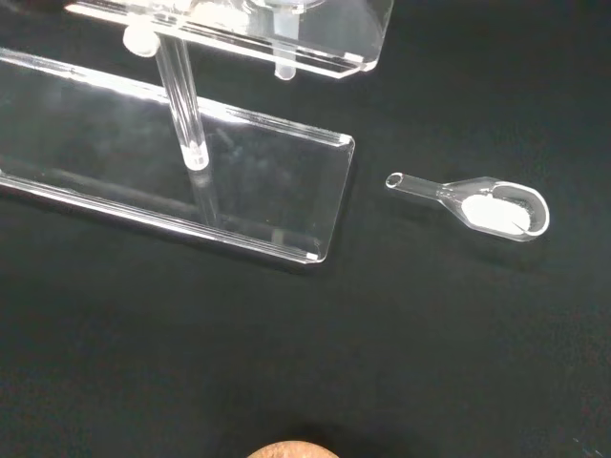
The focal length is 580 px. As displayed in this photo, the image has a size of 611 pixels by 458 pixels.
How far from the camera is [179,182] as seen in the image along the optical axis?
15.31 inches

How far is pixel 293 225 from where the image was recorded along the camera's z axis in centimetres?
38.3

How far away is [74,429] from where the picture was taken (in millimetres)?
328

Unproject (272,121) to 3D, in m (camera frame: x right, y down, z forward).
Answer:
(-0.025, -0.077, 0.412)

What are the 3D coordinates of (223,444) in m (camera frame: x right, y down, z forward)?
(-0.047, 0.121, 0.330)

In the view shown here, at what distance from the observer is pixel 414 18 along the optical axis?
1.504 ft

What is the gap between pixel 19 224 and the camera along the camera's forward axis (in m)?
0.372

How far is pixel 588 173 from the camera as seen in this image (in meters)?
0.414

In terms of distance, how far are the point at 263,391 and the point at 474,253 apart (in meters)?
0.162

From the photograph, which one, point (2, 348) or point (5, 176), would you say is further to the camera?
point (5, 176)

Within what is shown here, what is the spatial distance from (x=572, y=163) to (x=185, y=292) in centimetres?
28.2

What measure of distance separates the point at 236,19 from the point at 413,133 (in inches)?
8.92

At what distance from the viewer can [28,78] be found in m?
0.413

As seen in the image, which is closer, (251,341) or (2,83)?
(251,341)

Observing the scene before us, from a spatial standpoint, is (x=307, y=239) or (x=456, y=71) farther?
(x=456, y=71)

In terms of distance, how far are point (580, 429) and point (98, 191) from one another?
1.089ft

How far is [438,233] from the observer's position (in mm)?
389
